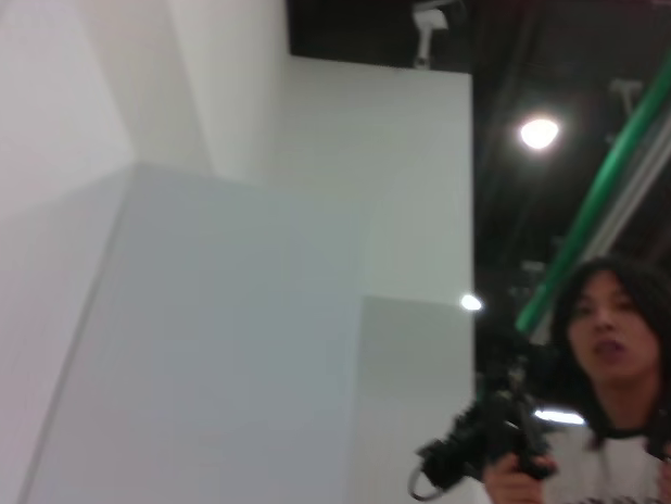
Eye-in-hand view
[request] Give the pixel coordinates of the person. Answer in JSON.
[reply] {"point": [605, 382]}
